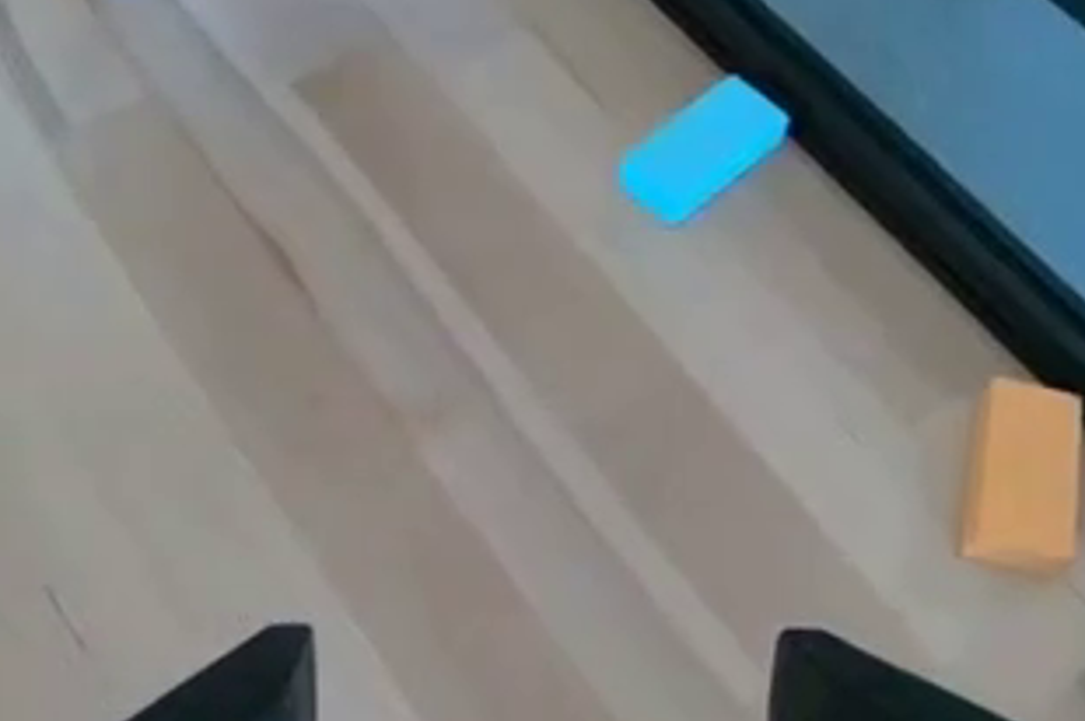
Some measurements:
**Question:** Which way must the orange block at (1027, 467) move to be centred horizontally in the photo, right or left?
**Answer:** left

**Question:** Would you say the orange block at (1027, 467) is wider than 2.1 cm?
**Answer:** Yes.

